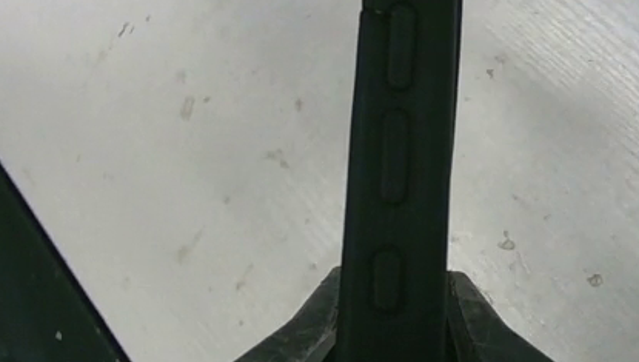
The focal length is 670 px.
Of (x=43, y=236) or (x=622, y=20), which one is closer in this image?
(x=622, y=20)

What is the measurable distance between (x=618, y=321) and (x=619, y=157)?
2.46 inches

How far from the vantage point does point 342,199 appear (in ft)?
0.984

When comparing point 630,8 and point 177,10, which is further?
point 177,10

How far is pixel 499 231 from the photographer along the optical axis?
265mm

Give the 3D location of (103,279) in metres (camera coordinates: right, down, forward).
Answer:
(-0.109, 0.051, 0.361)

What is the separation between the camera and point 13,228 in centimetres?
39.3

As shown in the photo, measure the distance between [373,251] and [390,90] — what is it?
0.062ft

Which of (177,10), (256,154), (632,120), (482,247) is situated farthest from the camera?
(177,10)

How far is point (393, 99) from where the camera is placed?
0.078 metres

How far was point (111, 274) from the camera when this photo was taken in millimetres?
359

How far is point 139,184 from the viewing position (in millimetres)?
356

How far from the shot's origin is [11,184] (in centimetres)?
40.4

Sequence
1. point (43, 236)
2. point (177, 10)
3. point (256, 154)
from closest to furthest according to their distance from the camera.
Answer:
point (256, 154) → point (177, 10) → point (43, 236)

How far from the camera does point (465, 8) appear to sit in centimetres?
28.1

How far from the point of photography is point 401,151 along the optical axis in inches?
3.03

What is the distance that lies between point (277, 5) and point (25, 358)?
0.756 ft

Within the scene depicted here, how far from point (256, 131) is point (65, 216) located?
0.125 m

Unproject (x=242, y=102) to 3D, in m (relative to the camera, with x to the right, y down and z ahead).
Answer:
(-0.036, -0.038, 0.331)

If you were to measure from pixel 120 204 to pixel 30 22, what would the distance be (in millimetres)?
128

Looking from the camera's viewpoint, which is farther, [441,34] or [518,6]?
[518,6]

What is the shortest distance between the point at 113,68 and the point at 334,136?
139mm

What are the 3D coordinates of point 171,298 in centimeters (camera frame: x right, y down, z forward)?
(-7.1, 5.8, 33.9)
